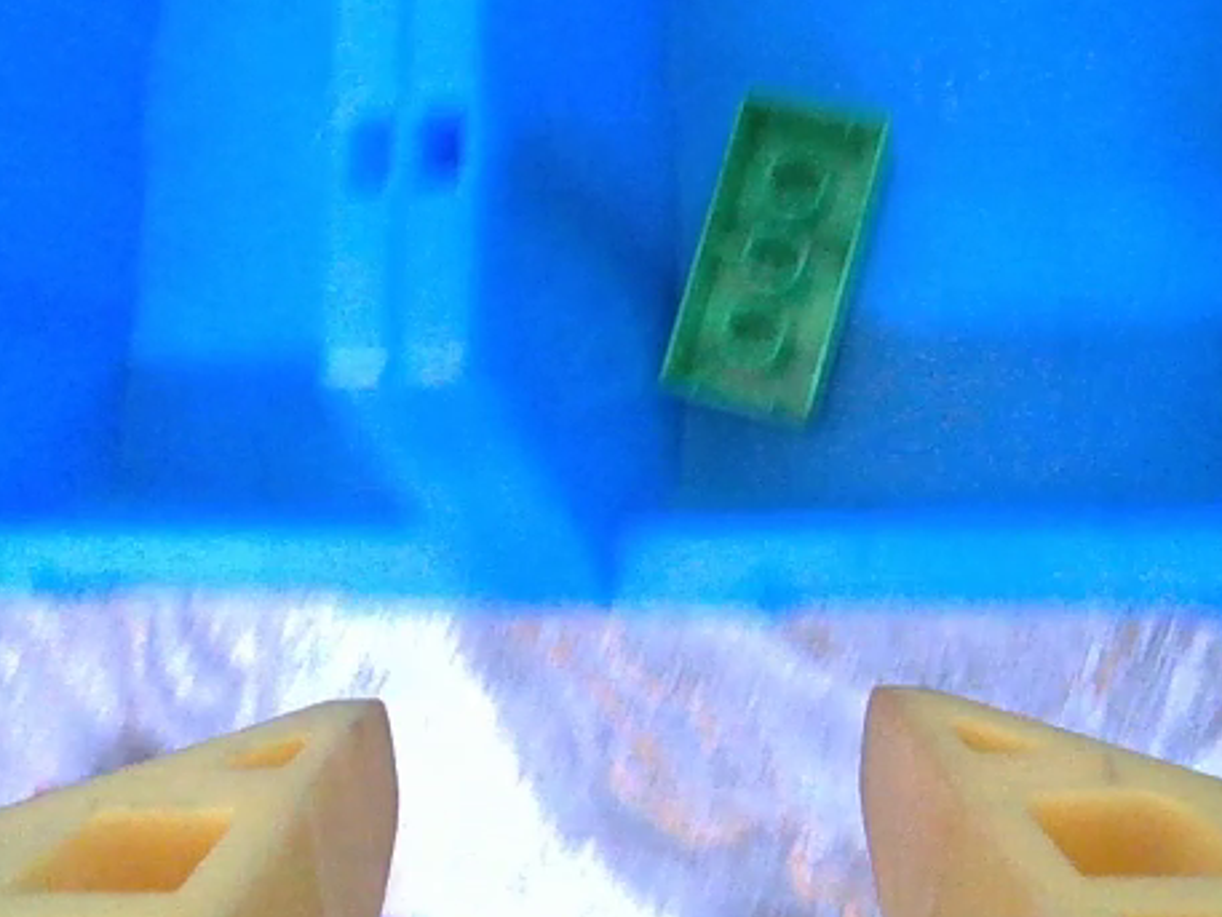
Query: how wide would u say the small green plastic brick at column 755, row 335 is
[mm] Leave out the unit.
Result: 31
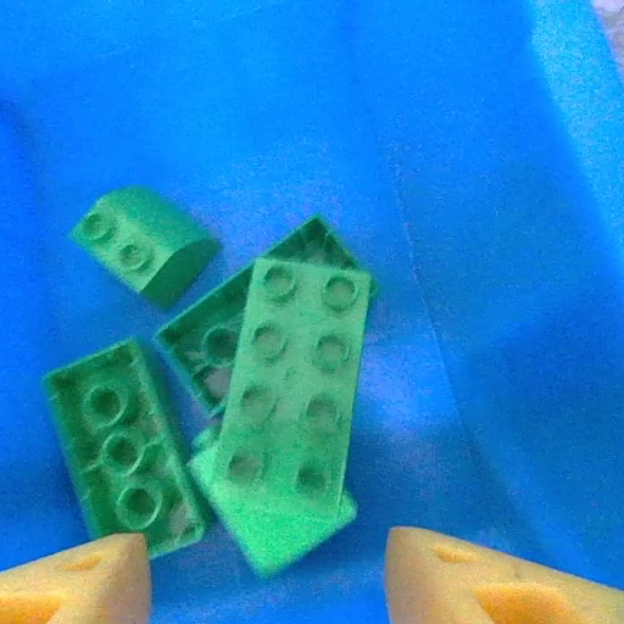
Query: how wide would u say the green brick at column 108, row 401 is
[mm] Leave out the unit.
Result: 35
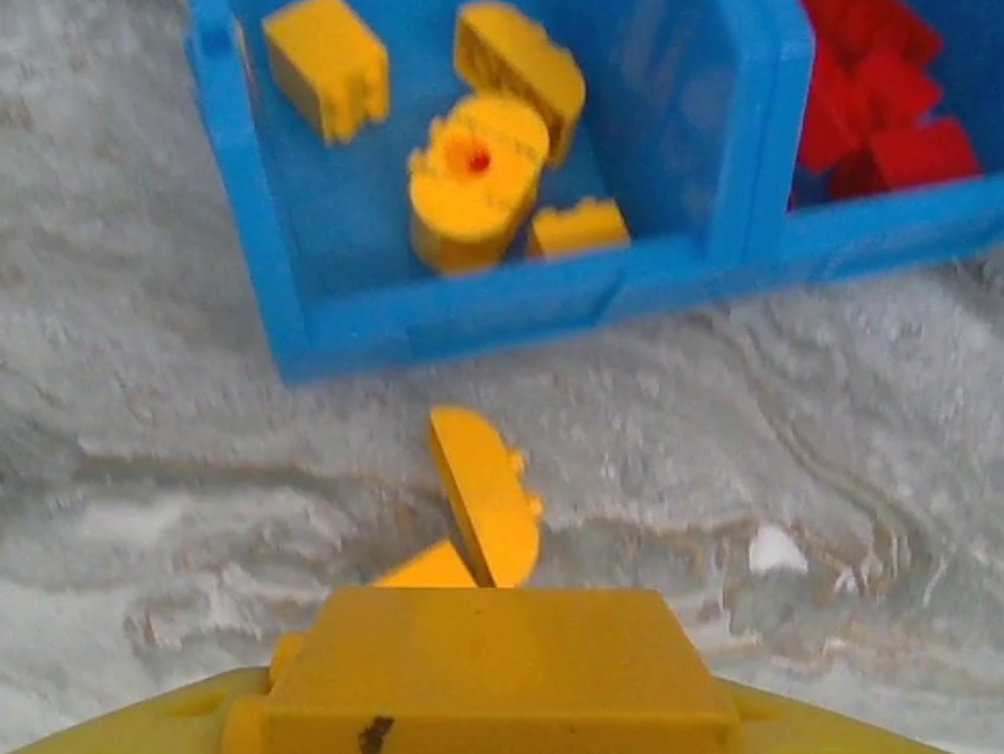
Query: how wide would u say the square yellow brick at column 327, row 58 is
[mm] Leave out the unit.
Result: 52
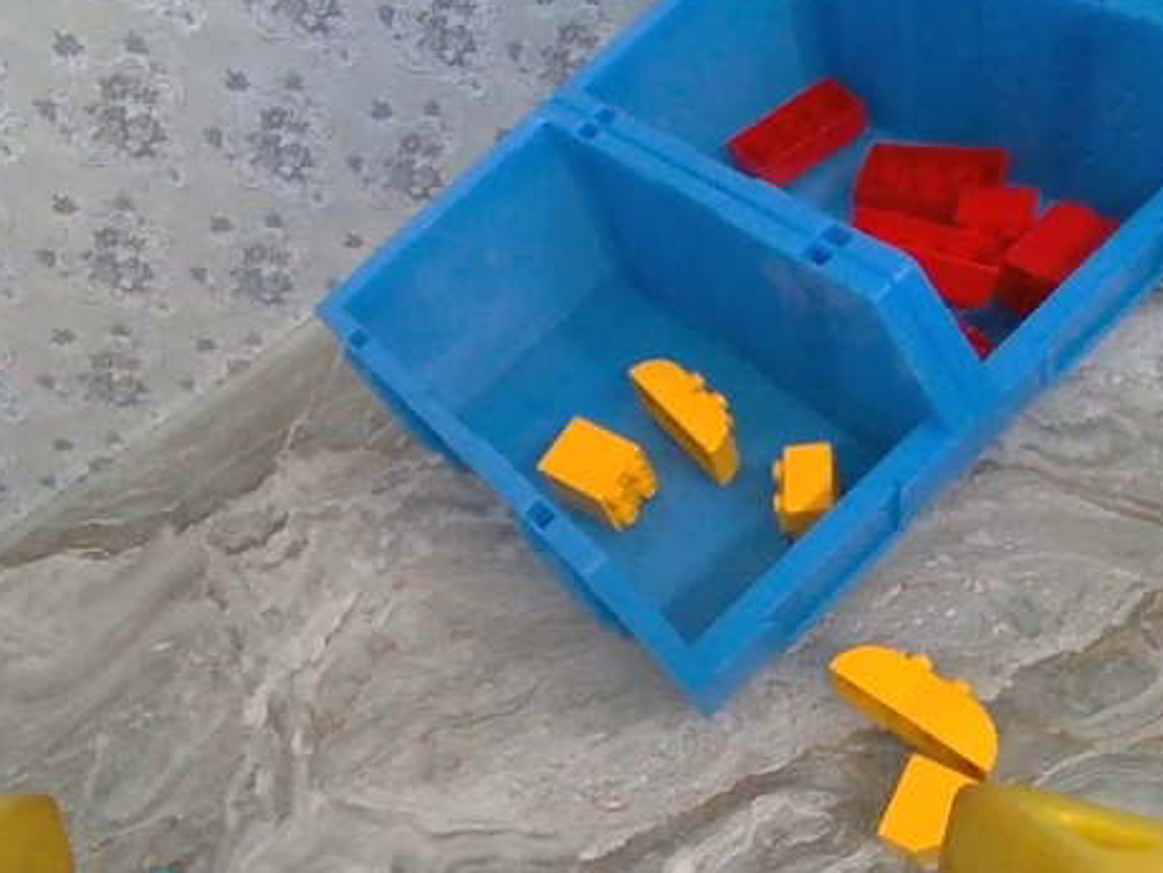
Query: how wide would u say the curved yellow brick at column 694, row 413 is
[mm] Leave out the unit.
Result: 27
